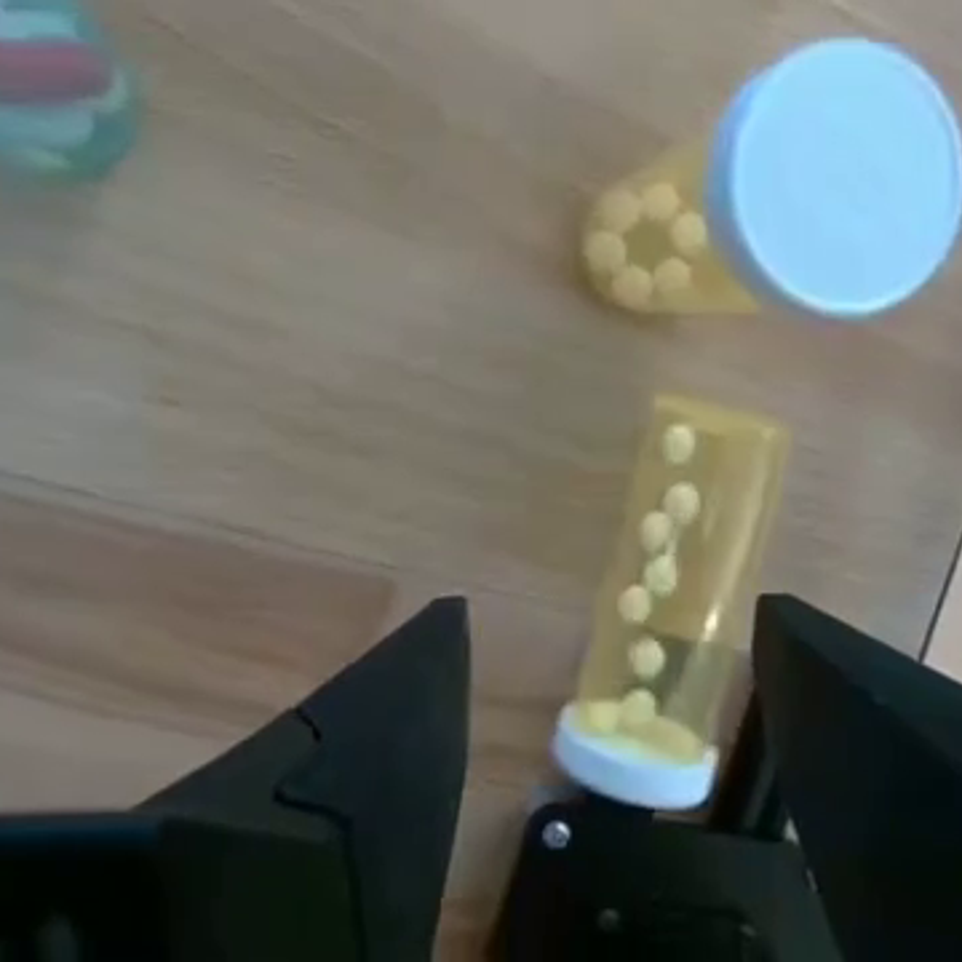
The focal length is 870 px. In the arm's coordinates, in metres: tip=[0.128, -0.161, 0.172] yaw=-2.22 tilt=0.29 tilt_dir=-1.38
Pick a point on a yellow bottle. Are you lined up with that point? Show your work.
Yellow bottle: at (682, 578)
Spot straight below the gripper: (558, 556)
Error right in the image ≈ 0.020 m
Error up in the image ≈ -0.003 m
Image right, in the arm's axes = (cos(yaw), sin(yaw)) = (cos(-2.22), sin(-2.22)) = (-0.605, -0.797)
Image up, in the arm's axes = (-sin(yaw), cos(yaw)) = (0.797, -0.605)
Move = error right × image right + error up × image up = 0.020 × (-0.605, -0.797) + (-0.003) × (0.797, -0.605) = (-0.014, -0.014) m
Target = tip + move = (0.128, -0.161) + (-0.014, -0.014) = (0.114, -0.175) m
Length of the move = √((-0.014)² + (-0.014)²) = 0.01980 m
Lined up (within 0.02 m)? 0.01980 < 0.02, so yes
